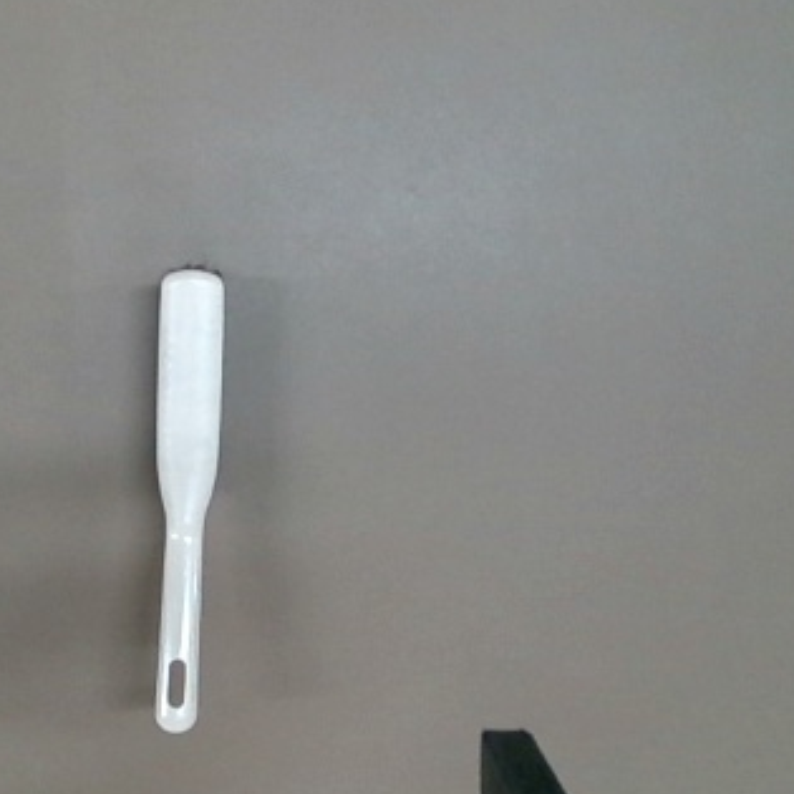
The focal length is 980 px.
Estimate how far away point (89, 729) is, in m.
0.67
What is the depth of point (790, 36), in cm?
62.7
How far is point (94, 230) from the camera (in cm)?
63.3
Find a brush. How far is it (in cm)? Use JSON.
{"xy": [182, 497], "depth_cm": 61.7}
